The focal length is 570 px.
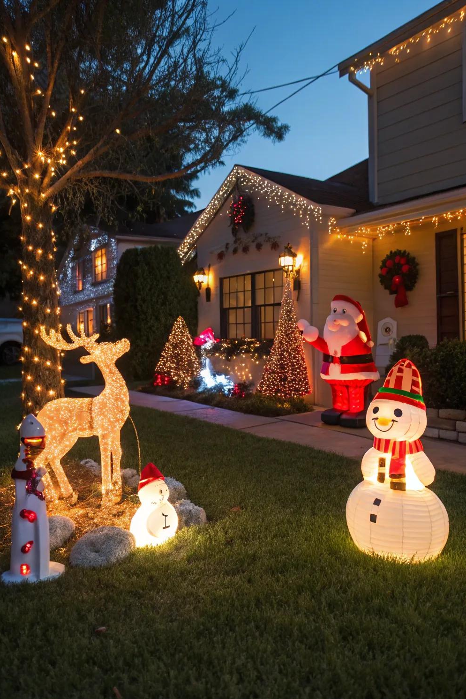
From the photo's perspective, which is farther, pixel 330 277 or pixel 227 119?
pixel 330 277

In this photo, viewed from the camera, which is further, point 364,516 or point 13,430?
point 13,430

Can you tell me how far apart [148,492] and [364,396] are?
5652 millimetres

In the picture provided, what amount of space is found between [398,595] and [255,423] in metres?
5.63

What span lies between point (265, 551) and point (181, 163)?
560 centimetres

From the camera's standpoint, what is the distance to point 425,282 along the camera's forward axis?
9.26 m

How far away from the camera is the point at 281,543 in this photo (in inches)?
151

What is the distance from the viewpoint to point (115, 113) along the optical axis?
650cm

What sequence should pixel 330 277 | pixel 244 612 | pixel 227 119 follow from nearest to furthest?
1. pixel 244 612
2. pixel 227 119
3. pixel 330 277

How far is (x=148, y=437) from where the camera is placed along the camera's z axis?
24.9ft

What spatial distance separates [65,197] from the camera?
873cm

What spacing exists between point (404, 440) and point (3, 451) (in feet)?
16.7

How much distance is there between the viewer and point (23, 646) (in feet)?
8.83

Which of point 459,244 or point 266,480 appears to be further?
point 459,244

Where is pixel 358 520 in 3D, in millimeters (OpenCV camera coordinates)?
(777, 1061, 3529)

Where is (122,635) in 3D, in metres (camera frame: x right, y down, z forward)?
(-0.53, 1.38, 2.73)

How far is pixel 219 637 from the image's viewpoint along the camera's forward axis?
267 centimetres

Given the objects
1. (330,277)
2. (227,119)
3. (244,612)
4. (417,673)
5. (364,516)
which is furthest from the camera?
(330,277)

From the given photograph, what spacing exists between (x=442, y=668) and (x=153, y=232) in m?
19.9

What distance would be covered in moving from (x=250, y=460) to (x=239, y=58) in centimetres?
432

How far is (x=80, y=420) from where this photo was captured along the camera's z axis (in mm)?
4670

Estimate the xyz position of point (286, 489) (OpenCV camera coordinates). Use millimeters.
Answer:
(473, 1247, 5062)

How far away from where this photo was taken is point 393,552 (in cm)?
344
